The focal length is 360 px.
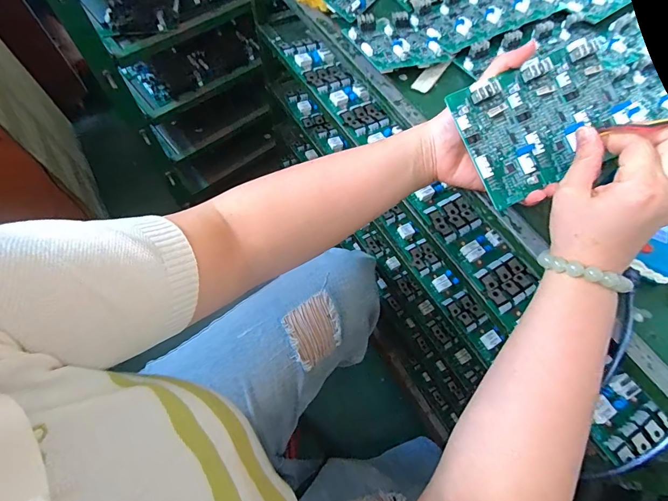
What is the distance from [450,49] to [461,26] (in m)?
0.040

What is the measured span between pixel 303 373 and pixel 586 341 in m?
0.304

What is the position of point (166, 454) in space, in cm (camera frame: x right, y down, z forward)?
(-10.1, 12.4, 22.0)

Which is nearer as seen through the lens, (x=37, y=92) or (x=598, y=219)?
(x=598, y=219)

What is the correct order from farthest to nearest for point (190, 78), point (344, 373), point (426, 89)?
point (344, 373) → point (190, 78) → point (426, 89)

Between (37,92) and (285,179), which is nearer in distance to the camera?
(285,179)

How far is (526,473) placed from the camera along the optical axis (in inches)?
9.49

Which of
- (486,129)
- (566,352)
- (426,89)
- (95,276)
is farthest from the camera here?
(426,89)

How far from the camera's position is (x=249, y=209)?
308mm

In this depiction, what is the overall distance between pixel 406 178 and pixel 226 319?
305 millimetres

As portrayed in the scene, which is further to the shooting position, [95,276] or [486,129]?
[486,129]

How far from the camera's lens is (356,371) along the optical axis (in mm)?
1082

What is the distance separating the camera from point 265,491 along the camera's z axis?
0.267 meters

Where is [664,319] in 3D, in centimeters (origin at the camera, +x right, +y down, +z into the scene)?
(29.3, 6.1, 32.2)

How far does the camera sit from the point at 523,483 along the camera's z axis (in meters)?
0.239

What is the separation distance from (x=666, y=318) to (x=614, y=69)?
296 millimetres

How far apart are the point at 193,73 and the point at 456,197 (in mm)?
672

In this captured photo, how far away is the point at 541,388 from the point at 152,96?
869mm

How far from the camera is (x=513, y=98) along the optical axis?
307 mm

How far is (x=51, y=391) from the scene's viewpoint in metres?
0.188

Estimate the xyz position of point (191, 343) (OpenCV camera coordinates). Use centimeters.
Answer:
(-19.2, 12.6, 49.0)

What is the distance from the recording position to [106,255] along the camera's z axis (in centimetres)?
22.1

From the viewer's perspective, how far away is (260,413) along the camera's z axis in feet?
1.487
